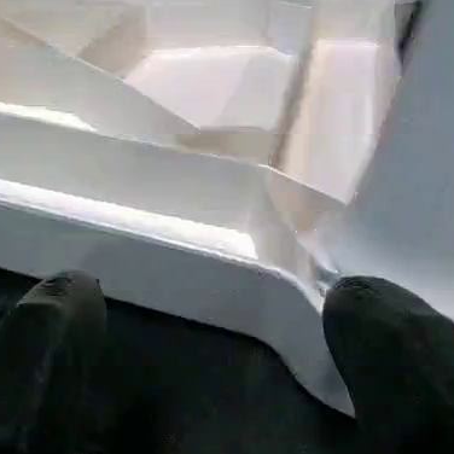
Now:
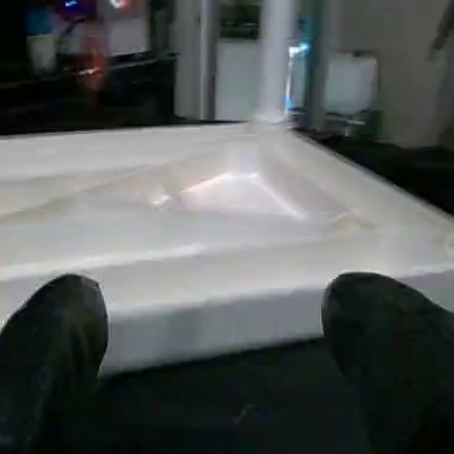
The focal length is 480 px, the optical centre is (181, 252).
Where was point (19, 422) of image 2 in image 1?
on the gripper
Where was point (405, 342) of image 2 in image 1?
on the gripper
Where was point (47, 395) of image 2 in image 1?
on the gripper
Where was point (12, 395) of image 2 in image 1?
on the gripper
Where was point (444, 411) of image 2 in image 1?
on the gripper
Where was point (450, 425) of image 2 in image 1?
on the gripper
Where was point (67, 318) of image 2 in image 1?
on the gripper
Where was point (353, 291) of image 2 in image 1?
on the gripper
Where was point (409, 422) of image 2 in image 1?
on the gripper
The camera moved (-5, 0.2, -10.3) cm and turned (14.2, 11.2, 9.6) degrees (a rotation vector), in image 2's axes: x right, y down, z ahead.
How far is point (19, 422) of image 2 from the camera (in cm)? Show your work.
Match in image 1: it moves with the camera, so can't triangulate
Depth by eye ≈ 6.0 cm
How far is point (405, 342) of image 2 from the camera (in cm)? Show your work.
Match in image 1: it moves with the camera, so can't triangulate
Depth by eye ≈ 8.0 cm
